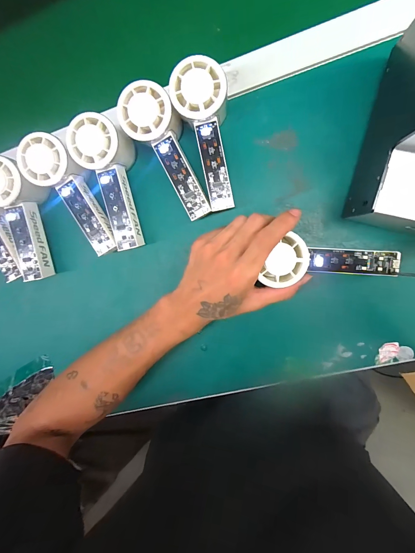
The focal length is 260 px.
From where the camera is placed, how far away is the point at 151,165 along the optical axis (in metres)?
0.318

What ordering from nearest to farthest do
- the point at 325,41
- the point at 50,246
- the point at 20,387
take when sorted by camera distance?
the point at 325,41, the point at 50,246, the point at 20,387

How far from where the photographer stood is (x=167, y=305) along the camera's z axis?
29.9cm

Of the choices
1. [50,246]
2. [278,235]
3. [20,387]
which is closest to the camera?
[278,235]

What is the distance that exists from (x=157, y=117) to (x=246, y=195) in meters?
0.127

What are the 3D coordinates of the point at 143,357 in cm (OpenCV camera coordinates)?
(-7.1, 9.0, 30.1)

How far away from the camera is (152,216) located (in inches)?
12.86

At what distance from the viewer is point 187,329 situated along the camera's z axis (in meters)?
0.295

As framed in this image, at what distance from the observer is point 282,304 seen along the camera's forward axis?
33.0 centimetres

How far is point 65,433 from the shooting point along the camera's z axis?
0.992 feet

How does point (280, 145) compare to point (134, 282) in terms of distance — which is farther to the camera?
point (134, 282)

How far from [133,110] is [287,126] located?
172 millimetres

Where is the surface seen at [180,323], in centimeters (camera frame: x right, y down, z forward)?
(-3.0, 5.1, 29.2)

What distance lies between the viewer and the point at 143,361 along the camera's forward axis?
0.993 feet

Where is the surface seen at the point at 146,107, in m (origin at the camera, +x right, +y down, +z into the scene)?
(-0.063, -0.174, 0.255)

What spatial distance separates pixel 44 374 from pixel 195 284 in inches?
10.90

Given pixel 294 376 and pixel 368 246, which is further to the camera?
pixel 294 376

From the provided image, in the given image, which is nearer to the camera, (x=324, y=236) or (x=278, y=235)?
(x=278, y=235)

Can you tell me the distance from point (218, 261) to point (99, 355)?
17.6 centimetres

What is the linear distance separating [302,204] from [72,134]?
0.878 feet

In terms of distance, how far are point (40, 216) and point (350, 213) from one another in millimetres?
386

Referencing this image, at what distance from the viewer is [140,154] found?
317 millimetres

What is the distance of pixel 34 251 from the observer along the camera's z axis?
32.6cm
